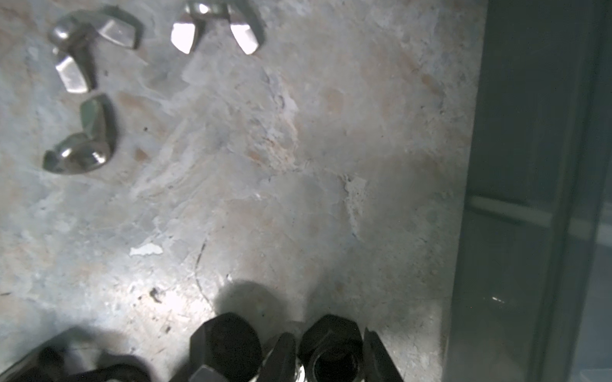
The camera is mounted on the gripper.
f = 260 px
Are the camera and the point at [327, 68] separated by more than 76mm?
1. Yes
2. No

1

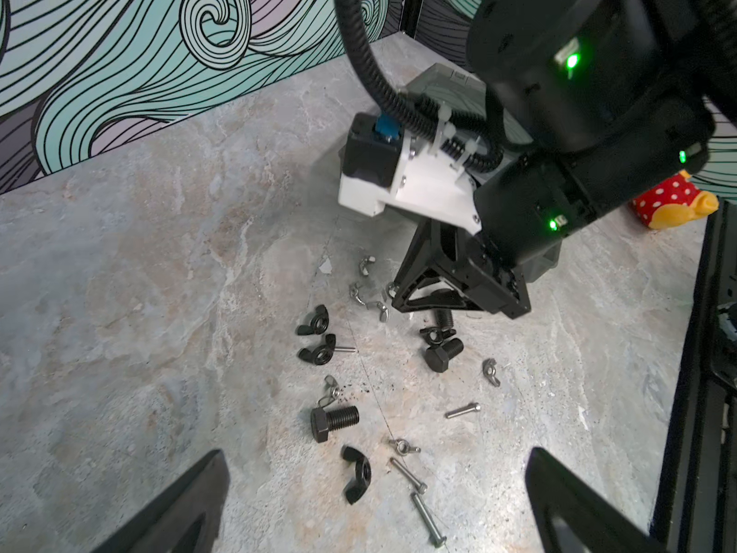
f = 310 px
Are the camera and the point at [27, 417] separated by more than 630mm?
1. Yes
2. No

2

